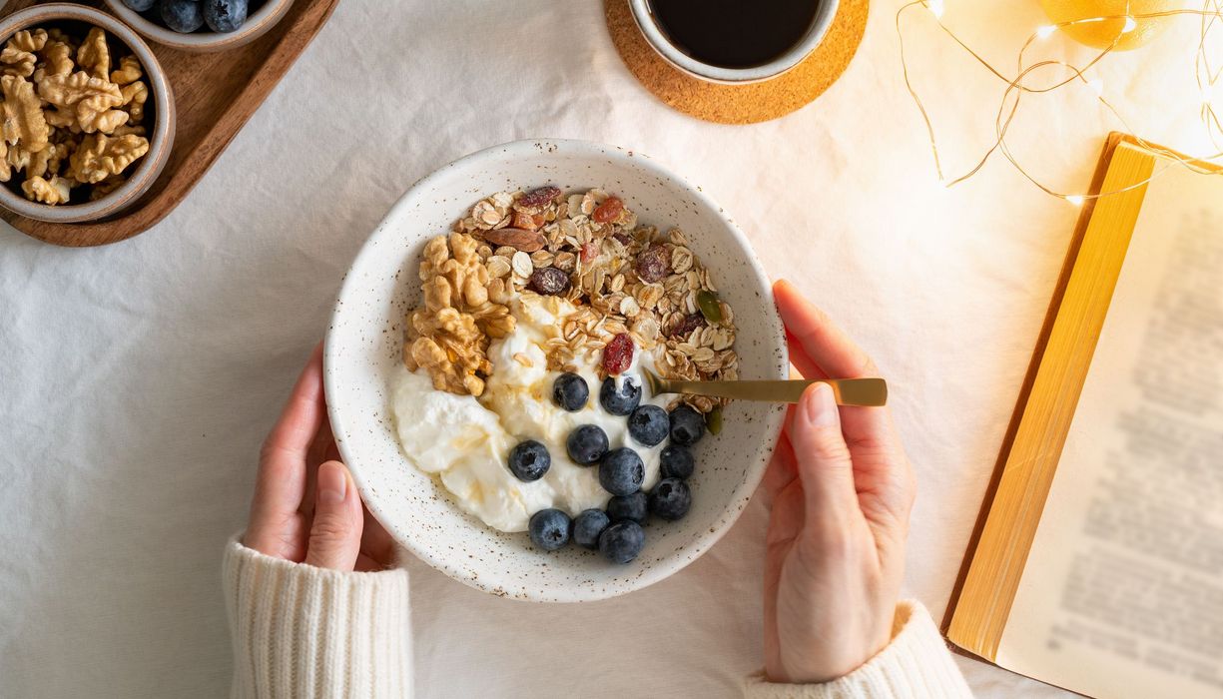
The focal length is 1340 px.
The z-distance from the camera to the breakfast bowl with cereal @ (552, 372) is 48.5 cm.
Relative to the camera, the gold spoon @ (773, 389) sits at a depth of 47.1 cm.
Relative to the camera, the small ceramic bowl @ (383, 347) sits at a depth of 49.8 cm.
From the breakfast bowl with cereal @ (552, 372) to the small ceramic bowl @ (383, 347) it is 6.5 cm.
Point (220, 476) has a depth from the camera of 54.1 cm.
The camera is separated from point (556, 242) by 50.0 cm.
